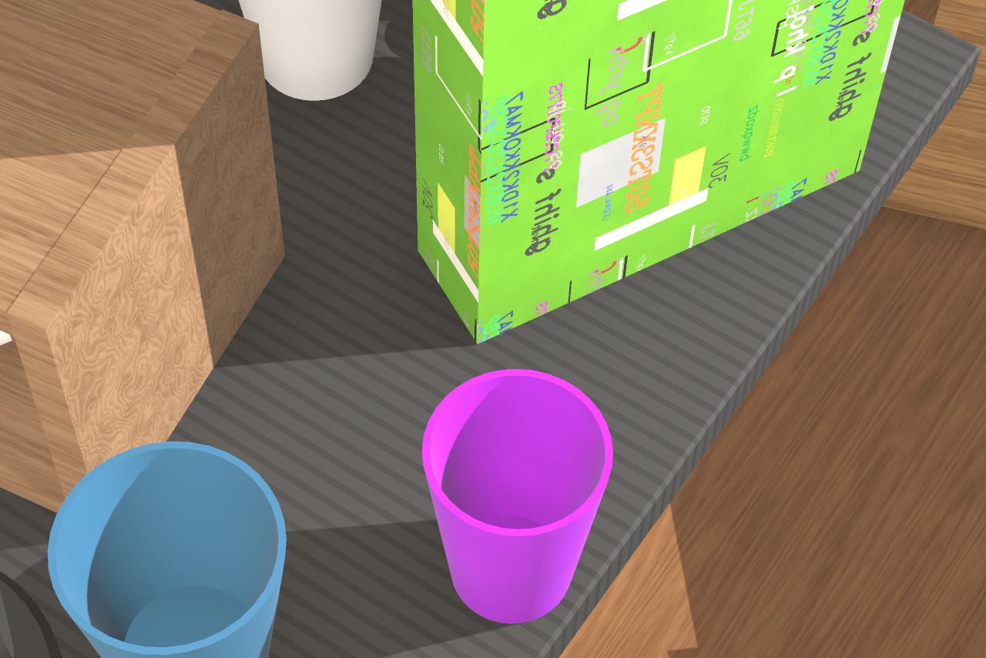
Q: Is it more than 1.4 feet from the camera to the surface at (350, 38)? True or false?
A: true
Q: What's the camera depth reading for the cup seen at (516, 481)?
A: around 3.0 feet
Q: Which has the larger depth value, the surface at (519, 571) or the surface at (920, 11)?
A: the surface at (920, 11)
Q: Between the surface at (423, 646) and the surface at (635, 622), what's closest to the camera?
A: the surface at (423, 646)
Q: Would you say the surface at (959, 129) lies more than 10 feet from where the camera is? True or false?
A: false
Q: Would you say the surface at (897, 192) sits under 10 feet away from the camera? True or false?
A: true
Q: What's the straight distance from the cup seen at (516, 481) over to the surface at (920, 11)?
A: around 4.6 feet
